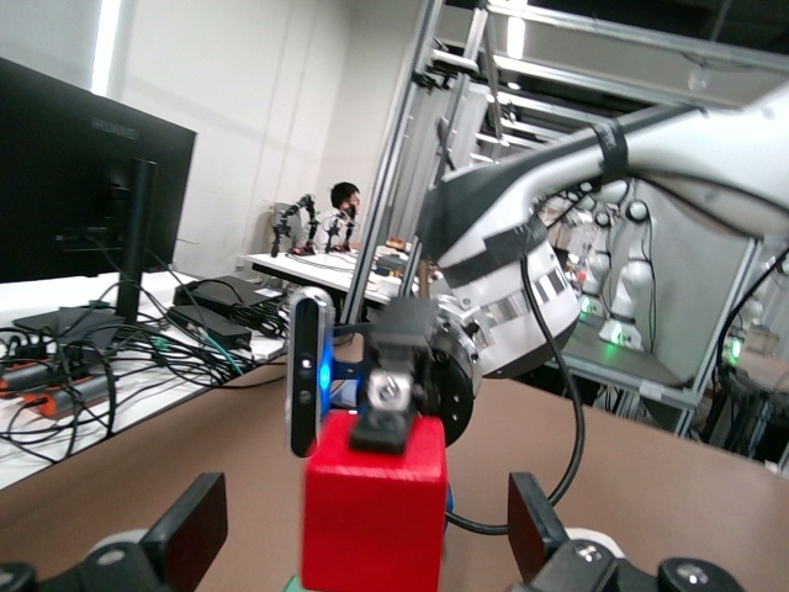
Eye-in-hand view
Query: what is distance of the red block at (374,506) to the camera
Measure in mm. Digits only.
Result: 163
Query: Tell me the horizontal and vertical moves to align the end effector with the red block at (374,506). Measure in mm. Digits only. Use signs: + is left and up.
Result: (-2, -8)
